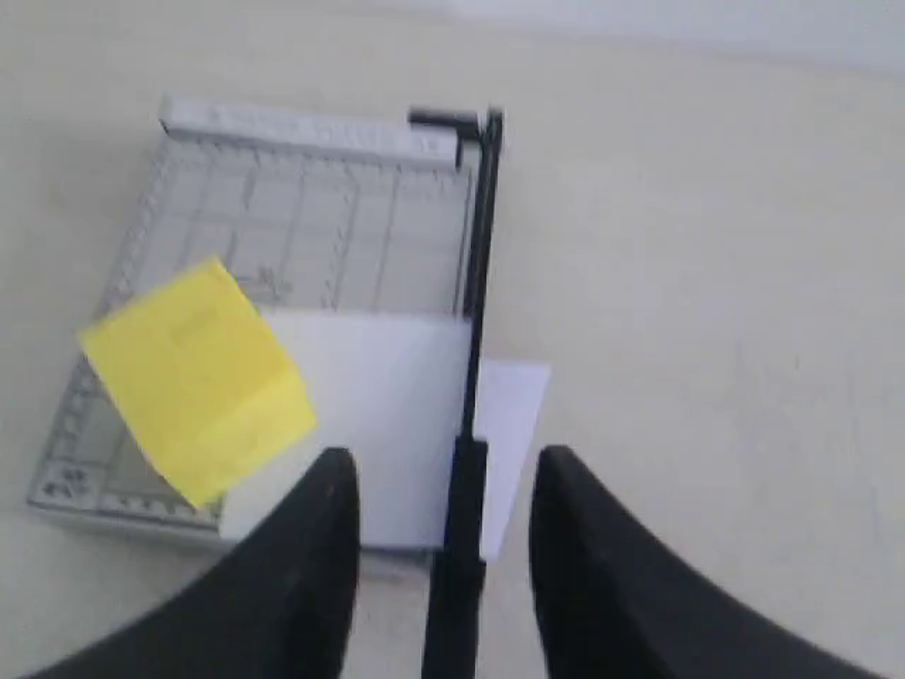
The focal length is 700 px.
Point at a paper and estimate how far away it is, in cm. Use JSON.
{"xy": [205, 389], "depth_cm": 26.2}
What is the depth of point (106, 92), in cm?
46.6
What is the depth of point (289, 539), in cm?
8.5
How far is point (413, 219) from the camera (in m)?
0.376
